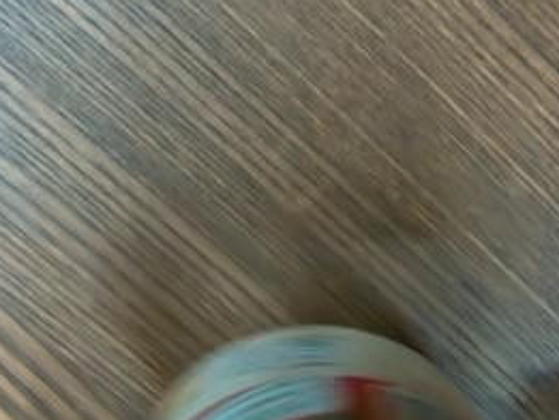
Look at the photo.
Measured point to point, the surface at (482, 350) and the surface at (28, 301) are 0.090 m apart.
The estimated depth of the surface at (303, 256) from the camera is 0.136 m.
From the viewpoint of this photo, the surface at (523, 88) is 0.131 m away.
